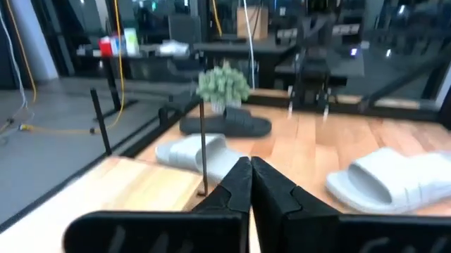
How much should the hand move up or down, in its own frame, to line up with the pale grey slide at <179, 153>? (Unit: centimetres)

13.7 centimeters down

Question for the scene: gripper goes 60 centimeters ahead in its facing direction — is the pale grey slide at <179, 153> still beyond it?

nope

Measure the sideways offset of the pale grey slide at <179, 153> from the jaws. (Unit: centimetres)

10.3 centimeters left

